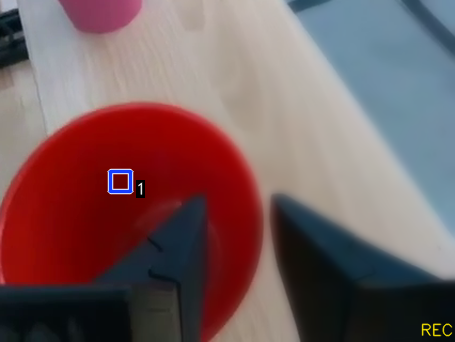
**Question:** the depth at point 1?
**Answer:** Point 1 has a depth from the camera of 0.150 m.

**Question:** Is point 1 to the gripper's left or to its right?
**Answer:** From the hand's current position, point 1 is to the left.

